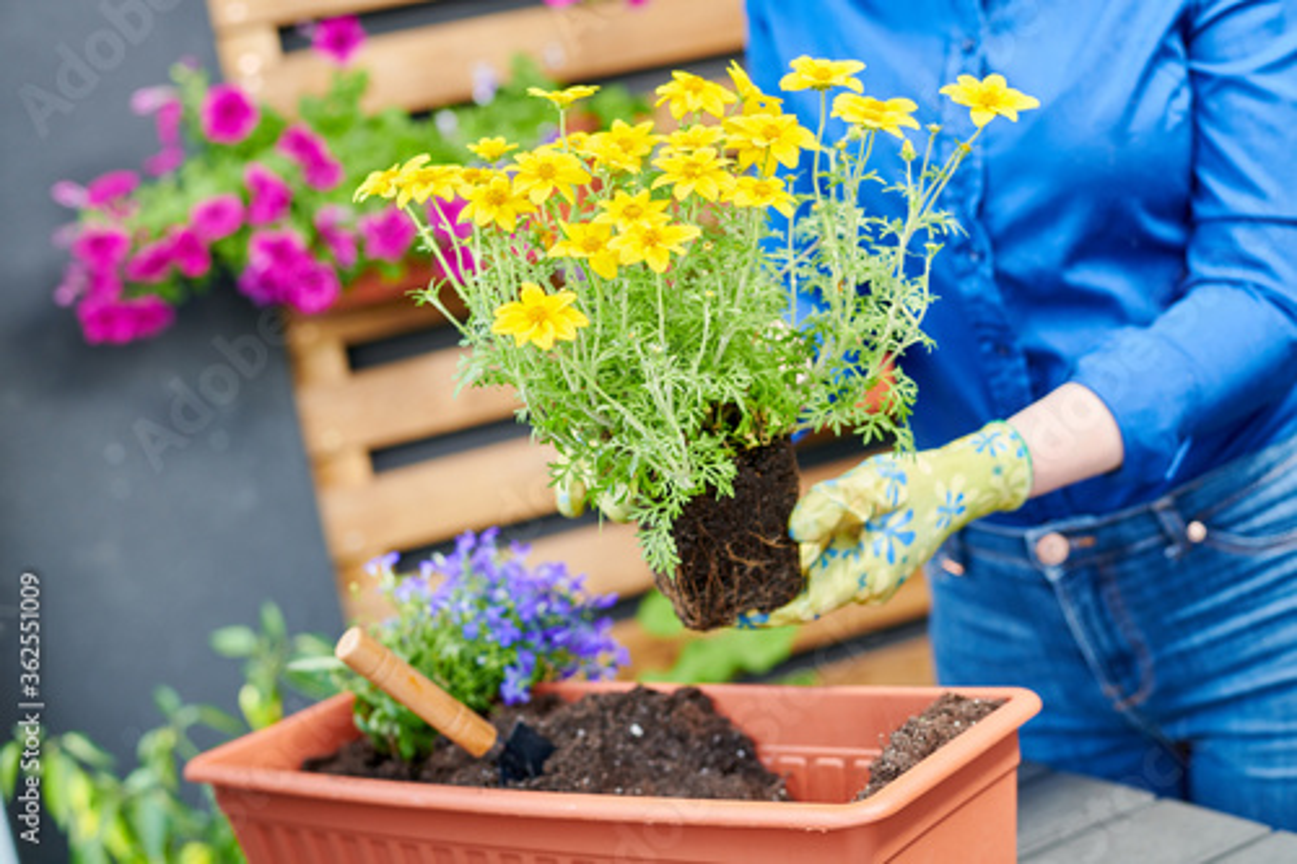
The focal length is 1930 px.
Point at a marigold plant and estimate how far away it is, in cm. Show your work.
Pixel: (693, 281)
Edges: (465, 343), (1031, 99)
Size in pixels = sqrt((1031 - 465)^2 + (343 - 99)^2) = 616 px
True size ≈ 34.0 cm
Depth = focal length * true size / size in pixels = 1930 * 34.0 / 616 = 106.5 cm
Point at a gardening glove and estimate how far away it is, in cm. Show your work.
Pixel: (896, 517)
Edges: (740, 621), (1023, 442)
Size in pixels = sqrt((1023 - 740)^2 + (621 - 442)^2) = 335 px
True size ≈ 19.5 cm
Depth = focal length * true size / size in pixels = 1930 * 19.5 / 335 = 112.3 cm
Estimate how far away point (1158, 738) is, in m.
1.37
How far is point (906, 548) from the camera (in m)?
1.13
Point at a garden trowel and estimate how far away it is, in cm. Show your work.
Pixel: (444, 707)
Edges: (338, 642), (543, 769)
Size in pixels = sqrt((543 - 338)^2 + (769 - 642)^2) = 241 px
True size ≈ 14.4 cm
Depth = focal length * true size / size in pixels = 1930 * 14.4 / 241 = 115.3 cm
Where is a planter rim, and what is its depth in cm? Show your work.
Pixel: (613, 808)
Edges: (185, 777), (1033, 714)
Size in pixels = sqrt((1033 - 185)^2 + (777 - 714)^2) = 850 px
True size ≈ 45.2 cm
Depth = focal length * true size / size in pixels = 1930 * 45.2 / 850 = 102.6 cm
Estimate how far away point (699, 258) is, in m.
1.08
